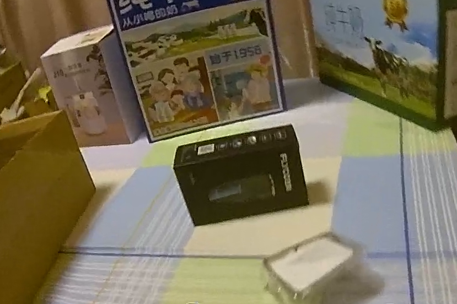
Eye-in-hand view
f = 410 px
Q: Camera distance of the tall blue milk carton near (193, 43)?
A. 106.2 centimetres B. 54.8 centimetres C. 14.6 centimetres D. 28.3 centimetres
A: B
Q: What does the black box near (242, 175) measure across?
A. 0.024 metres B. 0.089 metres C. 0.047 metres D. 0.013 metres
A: B
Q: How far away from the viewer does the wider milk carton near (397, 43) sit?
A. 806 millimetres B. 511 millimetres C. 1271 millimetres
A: B
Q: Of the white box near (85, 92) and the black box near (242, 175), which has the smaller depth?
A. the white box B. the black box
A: B
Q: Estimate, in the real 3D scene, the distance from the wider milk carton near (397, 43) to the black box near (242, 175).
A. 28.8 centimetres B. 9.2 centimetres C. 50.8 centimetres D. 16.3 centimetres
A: A
